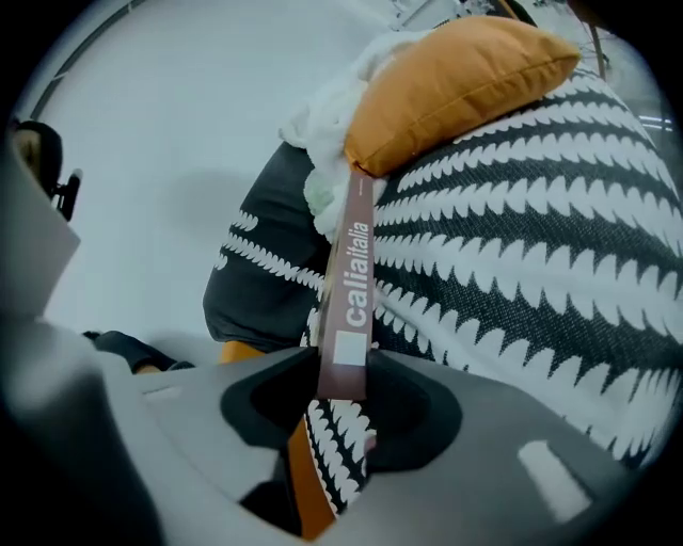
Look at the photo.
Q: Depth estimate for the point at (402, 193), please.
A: about 23.6 cm
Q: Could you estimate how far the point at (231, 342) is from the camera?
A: about 34.4 cm
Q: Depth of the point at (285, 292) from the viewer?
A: about 40.1 cm
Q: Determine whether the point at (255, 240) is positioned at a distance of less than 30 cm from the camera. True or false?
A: false
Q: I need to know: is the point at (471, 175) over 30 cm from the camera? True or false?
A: false
